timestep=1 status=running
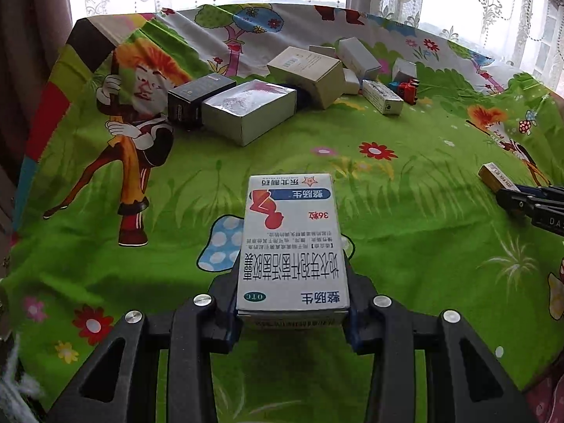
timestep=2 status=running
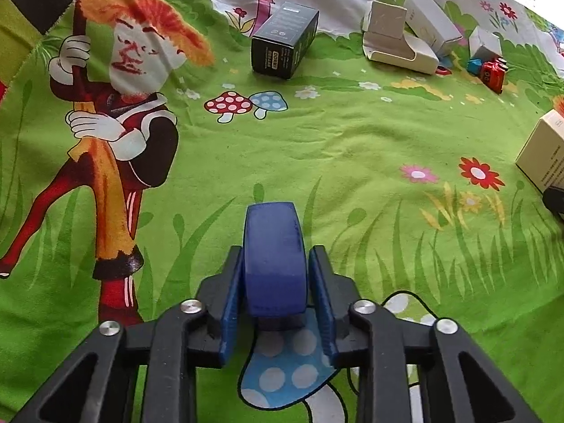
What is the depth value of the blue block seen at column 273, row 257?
10.1 cm
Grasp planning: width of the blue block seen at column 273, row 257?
2.3 cm
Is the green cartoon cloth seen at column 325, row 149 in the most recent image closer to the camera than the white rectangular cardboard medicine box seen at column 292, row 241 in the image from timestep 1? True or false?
false
